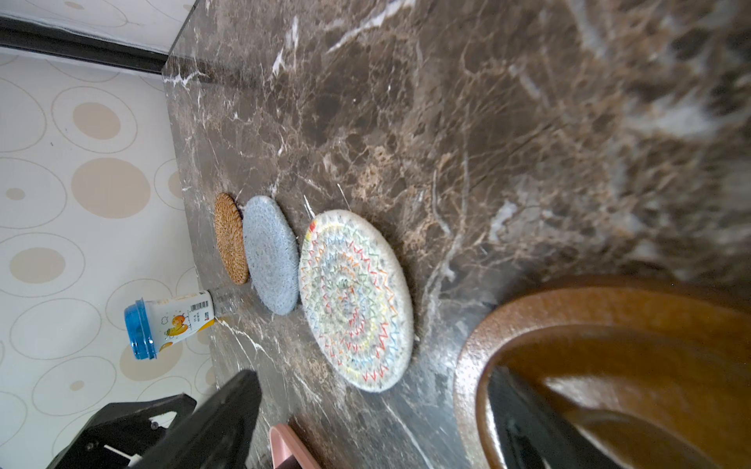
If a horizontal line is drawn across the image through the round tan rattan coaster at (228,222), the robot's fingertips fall below it.
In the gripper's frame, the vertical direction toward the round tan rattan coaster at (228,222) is down.
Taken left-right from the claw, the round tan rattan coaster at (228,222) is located 170mm left.
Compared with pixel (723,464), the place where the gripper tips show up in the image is higher.
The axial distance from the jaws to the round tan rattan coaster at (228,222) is 223mm.
